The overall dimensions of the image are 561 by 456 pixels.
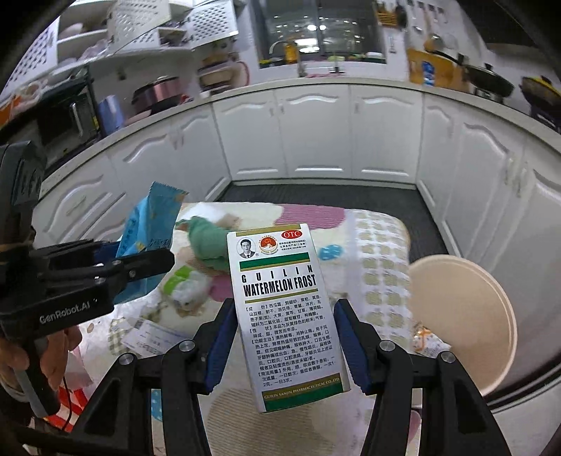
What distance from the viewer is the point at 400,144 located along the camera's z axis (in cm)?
110.7

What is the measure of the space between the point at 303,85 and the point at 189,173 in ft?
2.82

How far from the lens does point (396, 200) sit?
1.22 meters

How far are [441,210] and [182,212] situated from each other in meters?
1.13

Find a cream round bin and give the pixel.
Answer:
(463,316)

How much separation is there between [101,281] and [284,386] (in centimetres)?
10.7

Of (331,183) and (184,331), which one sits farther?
(331,183)

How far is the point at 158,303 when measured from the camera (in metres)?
0.25

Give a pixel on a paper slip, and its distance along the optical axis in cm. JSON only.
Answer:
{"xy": [151, 337], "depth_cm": 20.1}

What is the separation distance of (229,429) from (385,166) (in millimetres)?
1513

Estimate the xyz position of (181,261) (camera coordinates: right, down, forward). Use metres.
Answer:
(-0.160, 0.018, 0.317)

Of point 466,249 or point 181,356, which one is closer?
point 181,356

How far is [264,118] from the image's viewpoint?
1.22 meters

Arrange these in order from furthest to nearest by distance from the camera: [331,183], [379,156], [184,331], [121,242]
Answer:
[331,183], [379,156], [184,331], [121,242]

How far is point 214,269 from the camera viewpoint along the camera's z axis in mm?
294

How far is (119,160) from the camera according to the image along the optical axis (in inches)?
25.55

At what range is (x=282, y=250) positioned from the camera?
11.8 cm

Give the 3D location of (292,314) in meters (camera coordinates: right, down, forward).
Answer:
(0.005, 0.032, 0.103)

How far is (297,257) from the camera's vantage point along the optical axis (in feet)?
0.39
